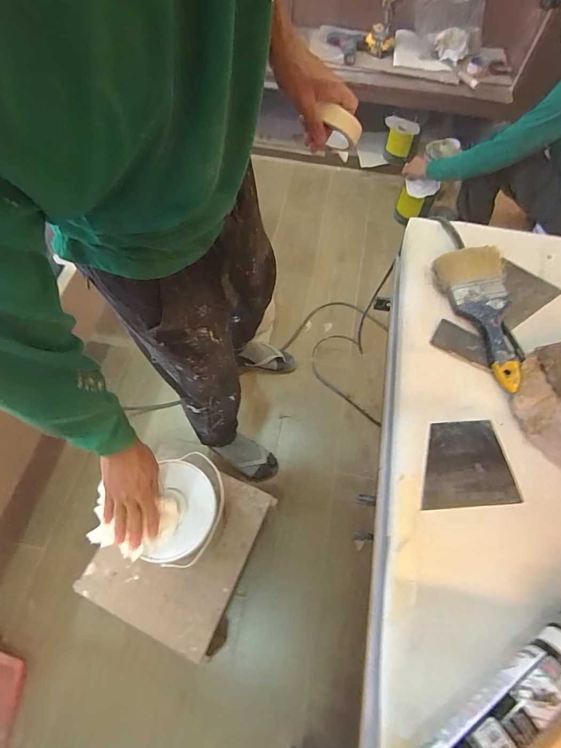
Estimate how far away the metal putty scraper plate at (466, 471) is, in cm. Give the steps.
Edge pixels: (421, 499), (522, 500)
Actual size across the line of sight ≈ 11.8 cm
Apparent size = √((522 - 421)² + (500 - 499)²) = 101 px
Focal length ≈ 380 px
Distance = focal length · actual size / apparent size = 380 · 11.8 / 101 = 44.4 cm
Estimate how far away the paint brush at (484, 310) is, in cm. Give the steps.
Edge pixels: (485, 245), (511, 394)
Actual size across the line of sight ≈ 20.5 cm
Apparent size = √((511 - 485)² + (394 - 245)²) = 151 px
Distance = focal length · actual size / apparent size = 380 · 20.5 / 151 = 51.6 cm
